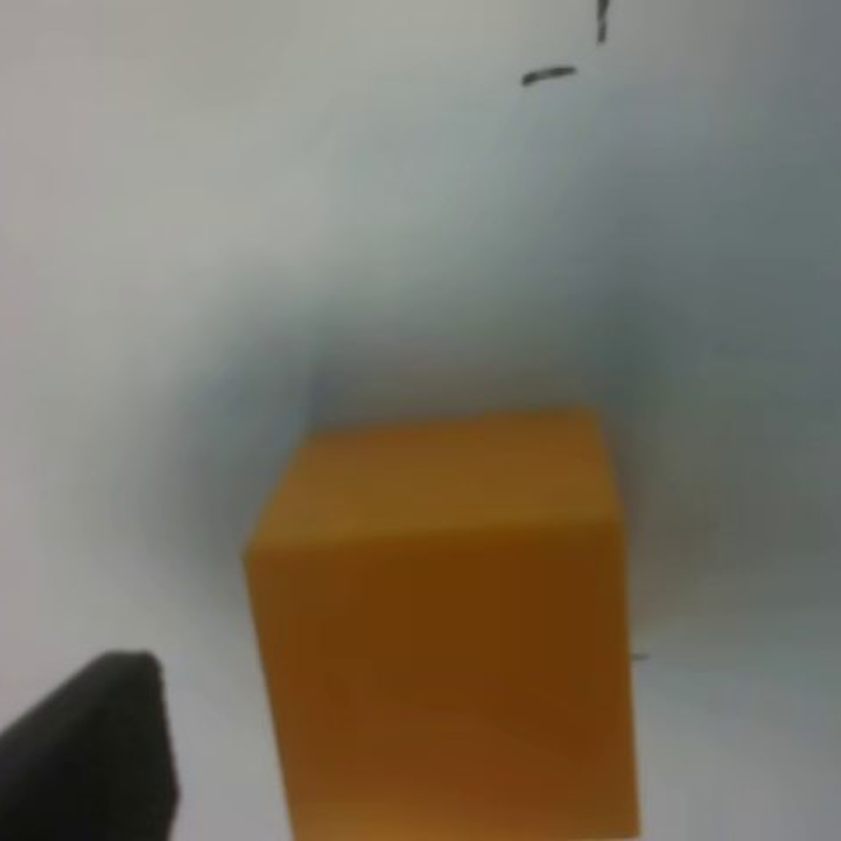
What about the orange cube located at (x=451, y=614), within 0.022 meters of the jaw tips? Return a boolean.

true

